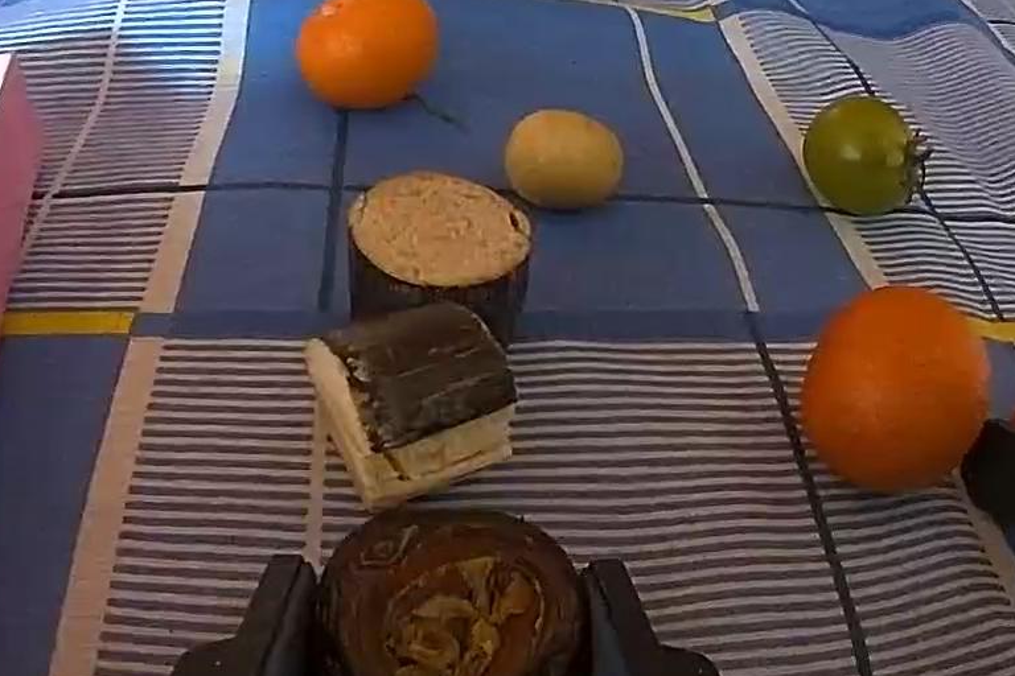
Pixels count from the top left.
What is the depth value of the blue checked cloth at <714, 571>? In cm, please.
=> That's 13.1 cm.
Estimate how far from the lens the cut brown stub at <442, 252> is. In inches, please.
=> That's 5.8 in.
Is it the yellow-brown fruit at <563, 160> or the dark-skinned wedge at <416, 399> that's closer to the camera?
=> Should be the dark-skinned wedge.
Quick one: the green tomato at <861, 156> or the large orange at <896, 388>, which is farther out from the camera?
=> the green tomato
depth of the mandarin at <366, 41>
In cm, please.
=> Depth: 20.8 cm.
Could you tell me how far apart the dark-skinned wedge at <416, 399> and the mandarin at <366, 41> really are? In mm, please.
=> Straight line: 130 mm.
